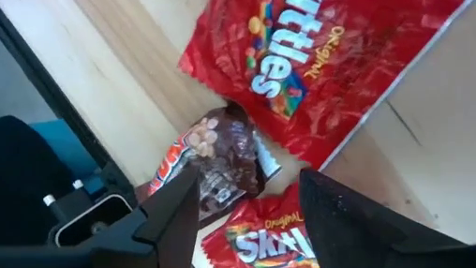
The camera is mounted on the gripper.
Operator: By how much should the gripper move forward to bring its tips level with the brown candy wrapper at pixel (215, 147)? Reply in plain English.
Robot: Only counting the approach direction, the brown candy wrapper at pixel (215, 147) is forward of the fingertip plane by 1.1 cm.
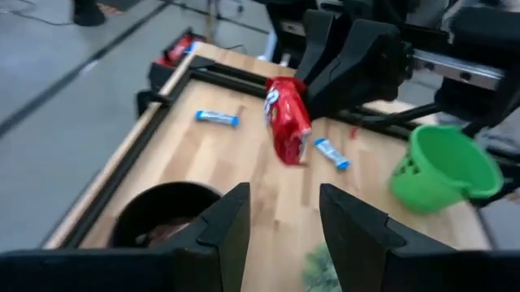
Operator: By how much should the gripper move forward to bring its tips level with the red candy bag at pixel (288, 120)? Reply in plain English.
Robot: Only counting the approach direction, the red candy bag at pixel (288, 120) is forward of the fingertip plane by 4.3 cm.
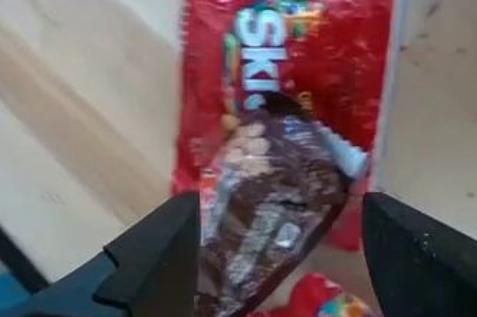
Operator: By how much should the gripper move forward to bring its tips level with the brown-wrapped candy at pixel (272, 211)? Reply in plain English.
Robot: Only counting the approach direction, the brown-wrapped candy at pixel (272, 211) is forward of the fingertip plane by 2.5 cm.
